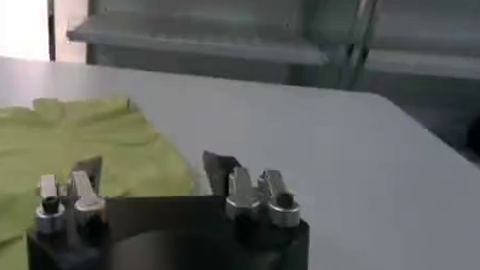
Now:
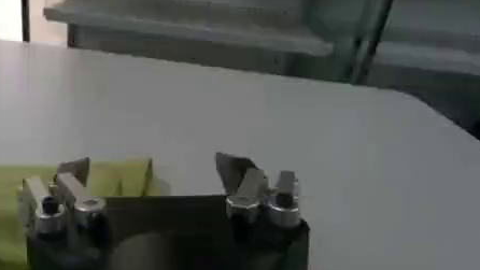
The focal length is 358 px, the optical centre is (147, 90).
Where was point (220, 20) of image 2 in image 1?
[225, 36]
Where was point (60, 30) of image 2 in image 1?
[80, 49]
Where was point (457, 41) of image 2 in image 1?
[451, 47]
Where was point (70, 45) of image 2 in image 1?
[88, 62]
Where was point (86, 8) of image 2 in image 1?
[103, 28]
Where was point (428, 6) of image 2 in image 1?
[421, 16]
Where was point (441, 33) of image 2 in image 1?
[435, 41]
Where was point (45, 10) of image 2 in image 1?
[68, 32]
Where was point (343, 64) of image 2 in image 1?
[338, 72]
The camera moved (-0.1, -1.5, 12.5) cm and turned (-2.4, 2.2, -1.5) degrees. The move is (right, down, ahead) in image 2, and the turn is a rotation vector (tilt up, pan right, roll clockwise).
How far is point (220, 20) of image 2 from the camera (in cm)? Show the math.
In image 1: (225, 36)
Lens distortion: small
Corrected for the turn = (225, 36) rotated by (2.4, -2.2, 1.5) degrees = (213, 23)
Disparity in x = 213 - 220 = -7 px, too small to triangulate
Depth by eye: about 120.2 cm
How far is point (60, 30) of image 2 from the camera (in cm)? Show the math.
In image 1: (80, 49)
Lens distortion: small
Corrected for the turn = (80, 49) rotated by (2.4, -2.2, 1.5) degrees = (67, 31)
Disparity in x = 67 - 60 = 7 px, too small to triangulate
Depth by eye: about 174.8 cm
